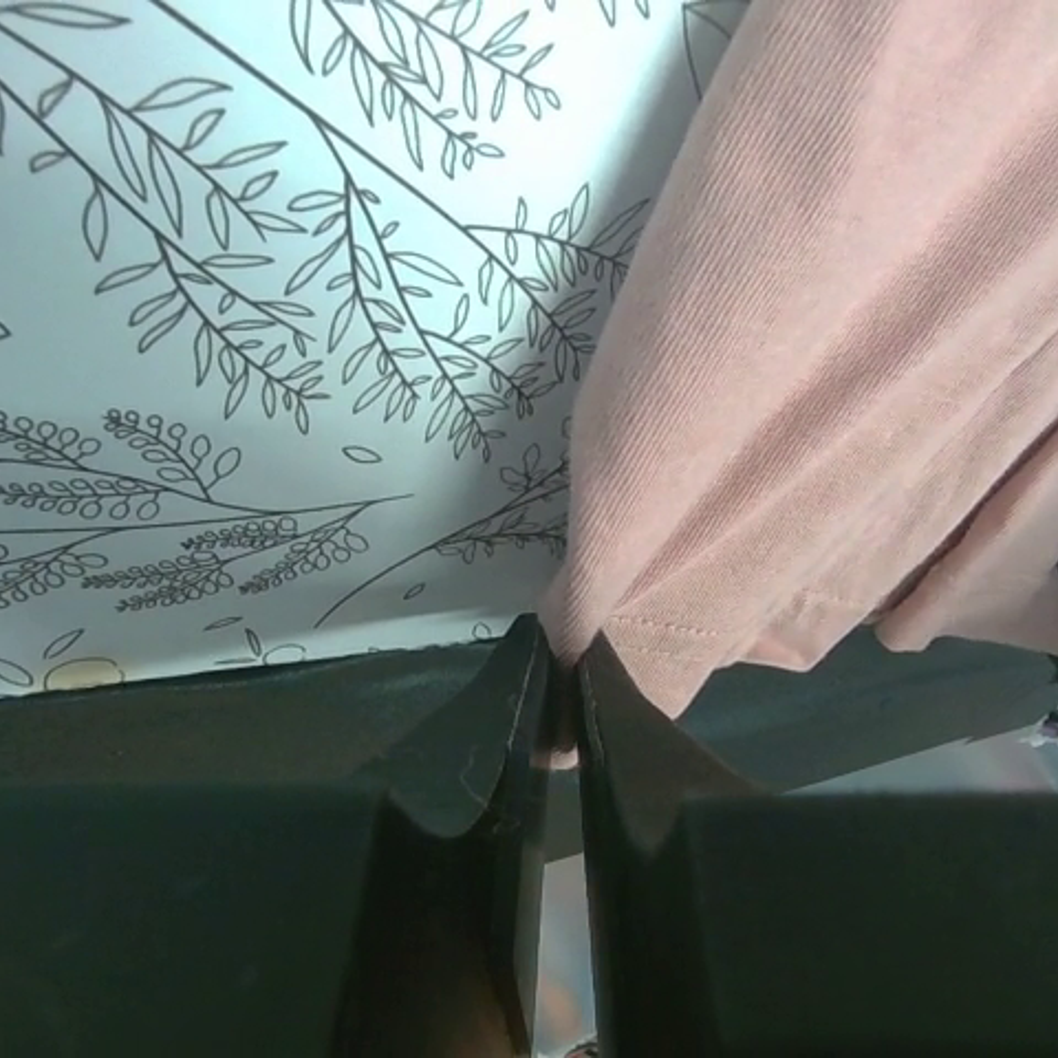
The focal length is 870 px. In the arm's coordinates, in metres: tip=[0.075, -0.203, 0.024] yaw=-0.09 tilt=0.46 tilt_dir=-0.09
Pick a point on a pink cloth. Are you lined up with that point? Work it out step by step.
Pink cloth: at (946, 325)
Going straight down, the gripper lands at: (526, 587)
Error right in the image: about 0.073 m
Error up in the image: about 0.040 m
Image right, in the arm's axes = (cos(yaw), sin(yaw)) = (cos(-0.09), sin(-0.09)) = (0.996, -0.090)
Image up, in the arm's axes = (-sin(yaw), cos(yaw)) = (0.090, 0.996)
Move = error right * image right + error up * image up = 0.073 * (0.996, -0.090) + 0.040 * (0.090, 0.996) = (0.076, 0.033) m
Goal = tip + move = (0.075, -0.203) + (0.076, 0.033) = (0.151, -0.170) m
Distance to move = sqrt(0.076^2 + 0.033^2) = 0.083 m
Lined up (within 0.02 m)? 0.083 >= 0.02, so no
